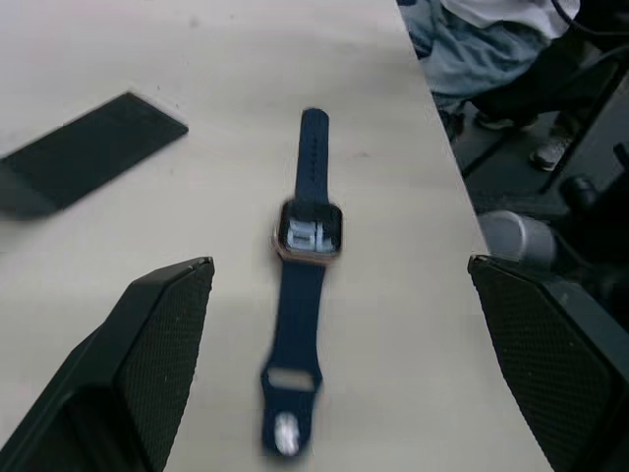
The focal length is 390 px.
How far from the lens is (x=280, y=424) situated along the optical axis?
0.500 ft

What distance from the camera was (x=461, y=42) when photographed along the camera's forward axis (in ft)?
2.84

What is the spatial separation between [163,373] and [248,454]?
9.3cm

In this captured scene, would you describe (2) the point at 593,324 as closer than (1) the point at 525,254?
Yes

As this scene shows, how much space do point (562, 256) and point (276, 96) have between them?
336 mm

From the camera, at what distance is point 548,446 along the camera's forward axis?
7.2 centimetres

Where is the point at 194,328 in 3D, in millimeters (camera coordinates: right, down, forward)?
(-26, 21, 88)

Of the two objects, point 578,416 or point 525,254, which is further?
point 525,254

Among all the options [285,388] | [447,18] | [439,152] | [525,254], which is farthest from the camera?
[447,18]

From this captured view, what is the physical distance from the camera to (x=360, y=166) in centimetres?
25.3

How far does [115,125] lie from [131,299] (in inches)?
8.08

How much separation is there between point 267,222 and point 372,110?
141 millimetres

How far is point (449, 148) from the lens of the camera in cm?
28.5

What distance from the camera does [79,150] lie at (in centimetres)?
22.1

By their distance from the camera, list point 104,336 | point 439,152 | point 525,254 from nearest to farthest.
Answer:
point 104,336, point 439,152, point 525,254

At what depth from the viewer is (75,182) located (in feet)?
0.68

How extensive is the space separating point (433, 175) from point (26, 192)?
24.1cm

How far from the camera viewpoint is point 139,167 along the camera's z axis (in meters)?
0.23

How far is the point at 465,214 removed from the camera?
0.24 meters

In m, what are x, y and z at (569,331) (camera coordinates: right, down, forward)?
(0.045, 0.016, 0.066)

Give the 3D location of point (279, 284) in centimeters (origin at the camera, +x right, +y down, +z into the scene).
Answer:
(-1.5, 2.4, 19.2)

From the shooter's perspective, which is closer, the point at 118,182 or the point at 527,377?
the point at 527,377

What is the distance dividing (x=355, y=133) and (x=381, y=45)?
5.76 inches
